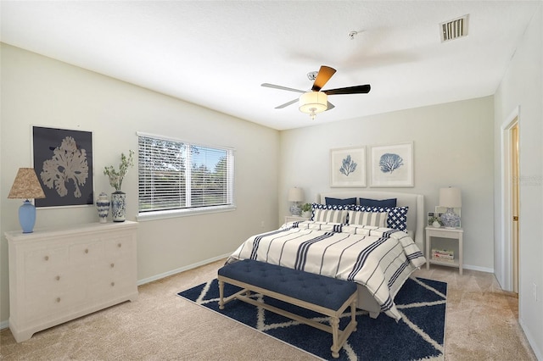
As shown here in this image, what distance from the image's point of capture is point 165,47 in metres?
2.51

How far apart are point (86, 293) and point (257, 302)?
66.0 inches

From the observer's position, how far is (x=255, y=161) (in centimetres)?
547

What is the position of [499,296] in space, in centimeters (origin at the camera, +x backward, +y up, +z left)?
(-306, -130, -257)

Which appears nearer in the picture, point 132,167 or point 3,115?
point 3,115

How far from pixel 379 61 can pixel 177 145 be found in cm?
289

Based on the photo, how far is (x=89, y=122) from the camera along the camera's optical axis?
3062mm

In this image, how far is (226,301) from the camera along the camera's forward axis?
288 cm

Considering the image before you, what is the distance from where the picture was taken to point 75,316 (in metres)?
2.58

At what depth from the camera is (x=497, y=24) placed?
7.11ft

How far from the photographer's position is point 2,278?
2.47 metres

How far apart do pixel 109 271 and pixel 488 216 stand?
4965 mm

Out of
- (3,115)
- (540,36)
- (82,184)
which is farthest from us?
(82,184)

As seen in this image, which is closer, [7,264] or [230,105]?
[7,264]

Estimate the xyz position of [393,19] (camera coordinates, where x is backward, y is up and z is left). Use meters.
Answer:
(-2.10, 1.24, -0.94)

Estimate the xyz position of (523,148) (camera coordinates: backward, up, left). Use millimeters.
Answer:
(-2350, 275, -2175)

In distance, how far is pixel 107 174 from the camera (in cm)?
316

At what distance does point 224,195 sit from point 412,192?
319 centimetres

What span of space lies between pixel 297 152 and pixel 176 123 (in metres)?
2.71

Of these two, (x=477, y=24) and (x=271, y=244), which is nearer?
(x=477, y=24)

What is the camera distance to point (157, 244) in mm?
3719

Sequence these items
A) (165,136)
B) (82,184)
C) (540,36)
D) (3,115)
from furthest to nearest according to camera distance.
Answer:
(165,136) → (82,184) → (3,115) → (540,36)

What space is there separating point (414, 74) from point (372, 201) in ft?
6.83
